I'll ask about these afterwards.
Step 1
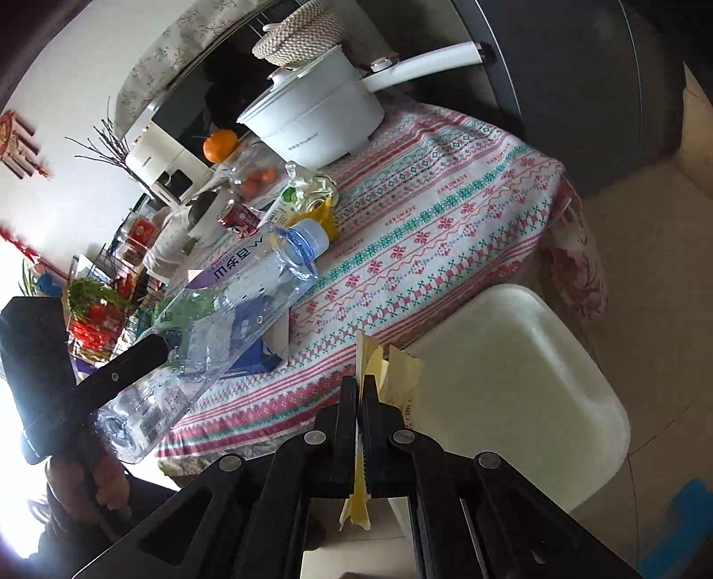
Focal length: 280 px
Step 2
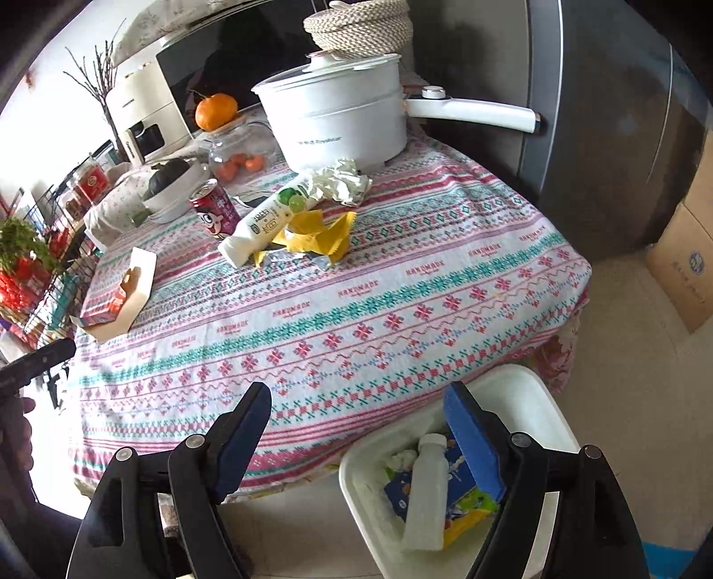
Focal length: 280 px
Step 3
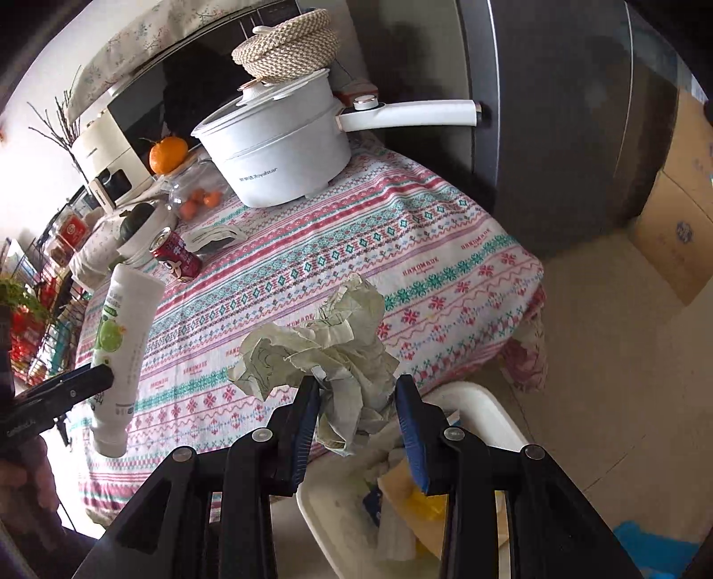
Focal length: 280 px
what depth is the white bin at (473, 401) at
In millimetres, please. about 251 mm
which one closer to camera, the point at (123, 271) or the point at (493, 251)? the point at (123, 271)
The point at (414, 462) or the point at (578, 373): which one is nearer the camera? the point at (414, 462)
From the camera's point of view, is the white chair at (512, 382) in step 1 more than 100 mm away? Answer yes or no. yes
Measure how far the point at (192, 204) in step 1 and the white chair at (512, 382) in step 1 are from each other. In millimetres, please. about 744 mm
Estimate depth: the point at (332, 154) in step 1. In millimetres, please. about 406 mm
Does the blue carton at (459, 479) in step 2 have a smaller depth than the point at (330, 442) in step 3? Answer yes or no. no
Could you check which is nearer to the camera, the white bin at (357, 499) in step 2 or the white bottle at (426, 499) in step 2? the white bin
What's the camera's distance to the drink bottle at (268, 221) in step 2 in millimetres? about 305 mm
